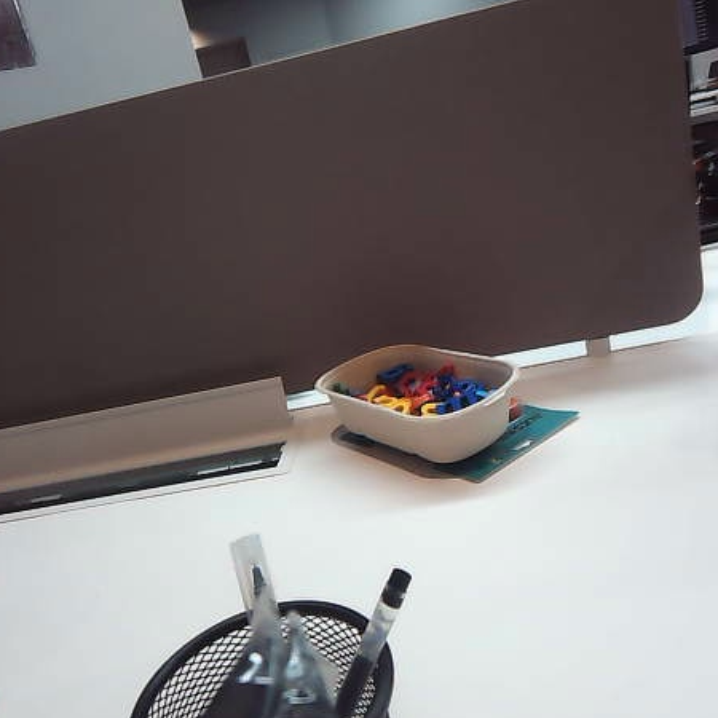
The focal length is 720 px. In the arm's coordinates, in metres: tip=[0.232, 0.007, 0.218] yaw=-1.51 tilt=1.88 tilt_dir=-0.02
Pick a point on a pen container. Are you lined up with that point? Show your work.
Pen container: pixel (173, 702)
Spot straight below the gripper: below the image
Error right in the image ≈ -0.082 m
Error up in the image ≈ 0.138 m
Image right, in the arm's axes = (cos(yaw), sin(yaw)) = (cos(-1.51), sin(-1.51)) = (0.061, -0.998)
Image up, in the arm's axes = (-sin(yaw), cos(yaw)) = (0.998, 0.061)
Move = error right * image right + error up * image up = -0.082 * (0.061, -0.998) + 0.138 * (0.998, 0.061) = (0.133, 0.090) m
Goal = tip + move = (0.232, 0.007) + (0.133, 0.090) = (0.365, 0.097) m
Length of the move = sqrt(0.133^2 + 0.090^2) = 0.161 m
Lined up (within 0.02 m)? 0.161 >= 0.02, so no
